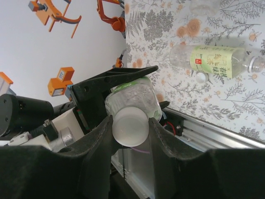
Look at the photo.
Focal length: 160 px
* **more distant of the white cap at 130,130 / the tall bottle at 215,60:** tall bottle
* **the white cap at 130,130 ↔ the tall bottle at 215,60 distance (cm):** 29.9
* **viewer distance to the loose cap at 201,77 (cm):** 43.3
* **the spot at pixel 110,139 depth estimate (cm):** 11.9
